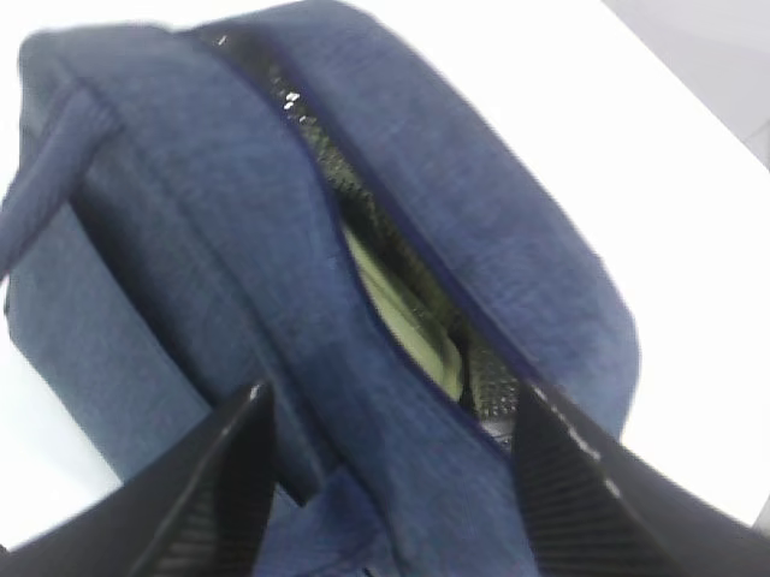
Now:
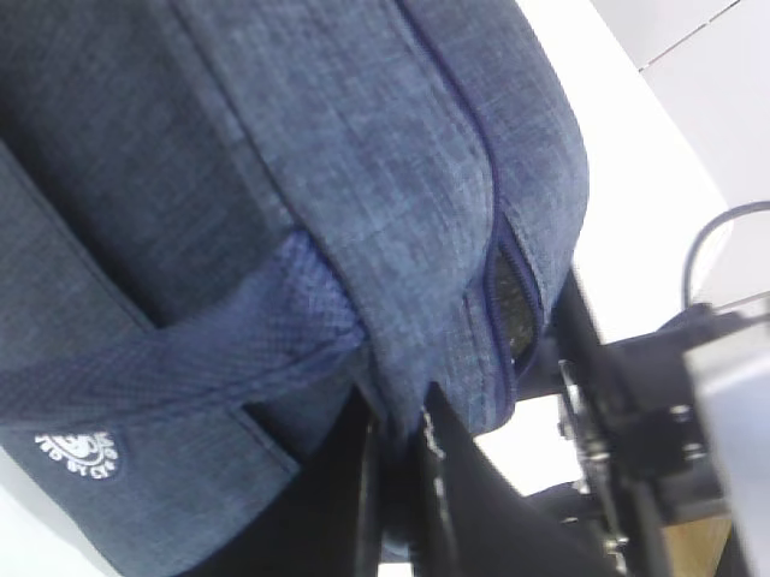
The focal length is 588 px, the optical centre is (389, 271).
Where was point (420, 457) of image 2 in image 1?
on the gripper
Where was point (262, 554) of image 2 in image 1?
on the gripper
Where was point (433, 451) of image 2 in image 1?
on the gripper
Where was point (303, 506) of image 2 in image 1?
on the gripper
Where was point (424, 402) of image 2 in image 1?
on the gripper
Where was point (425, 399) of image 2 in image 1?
on the gripper
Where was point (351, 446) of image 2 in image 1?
on the gripper
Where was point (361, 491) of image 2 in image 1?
on the gripper
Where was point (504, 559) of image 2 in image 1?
on the gripper
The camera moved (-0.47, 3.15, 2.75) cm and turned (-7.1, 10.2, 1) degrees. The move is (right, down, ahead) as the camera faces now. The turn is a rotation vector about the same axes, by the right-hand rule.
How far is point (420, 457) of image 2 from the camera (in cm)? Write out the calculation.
In image 1: it moves with the camera, so can't triangulate
Depth by eye ≈ 9.2 cm
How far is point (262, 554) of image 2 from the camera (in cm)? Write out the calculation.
In image 1: it moves with the camera, so can't triangulate
Depth by eye ≈ 6.4 cm
